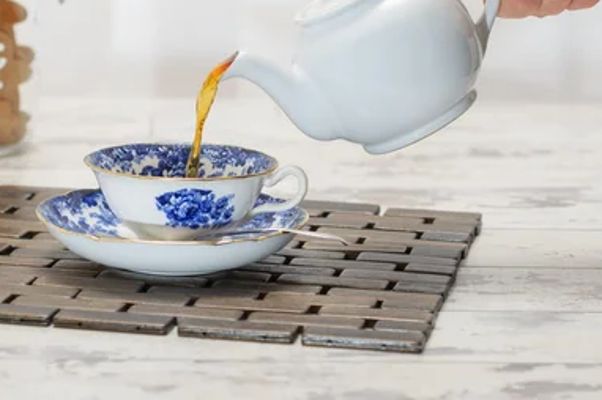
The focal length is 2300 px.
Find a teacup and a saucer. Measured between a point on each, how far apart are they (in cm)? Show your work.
Teacup: pixel (185, 197), depth: about 120.2 cm
Saucer: pixel (159, 257), depth: about 118.5 cm
Difference across the image: about 3.3 cm
Depth difference = 120.2 - 118.5 = 1.7 cm
Distance = sqrt(difference across the image^2 + depth difference^2) = sqrt(3.3^2 + 1.7^2) = 3.7 cm
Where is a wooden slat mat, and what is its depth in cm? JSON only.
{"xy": [216, 304], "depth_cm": 116.1}
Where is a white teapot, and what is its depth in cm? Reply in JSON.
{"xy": [380, 54], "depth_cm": 120.4}
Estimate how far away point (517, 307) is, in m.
1.181
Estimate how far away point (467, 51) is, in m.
1.231
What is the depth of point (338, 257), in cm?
126.5
